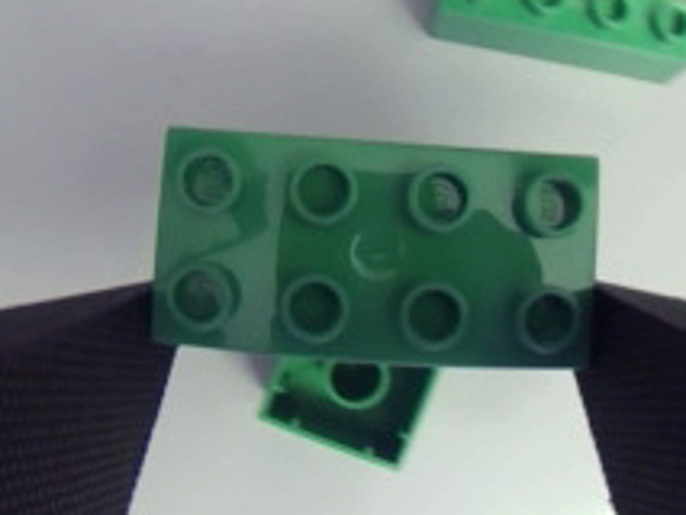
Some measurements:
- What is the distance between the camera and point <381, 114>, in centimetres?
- The depth is 17.2 centimetres.
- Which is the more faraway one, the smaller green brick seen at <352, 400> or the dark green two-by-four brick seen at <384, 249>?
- My answer is the smaller green brick.
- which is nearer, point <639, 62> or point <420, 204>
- The closer one is point <420, 204>.
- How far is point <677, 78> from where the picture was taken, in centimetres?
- Somewhere near 17.2 centimetres.
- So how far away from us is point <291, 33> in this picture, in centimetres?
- Around 17.3 centimetres.
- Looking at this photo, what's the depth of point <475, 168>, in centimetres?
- Roughly 11.0 centimetres.
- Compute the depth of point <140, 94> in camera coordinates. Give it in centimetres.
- It's roughly 17.3 centimetres from the lens.
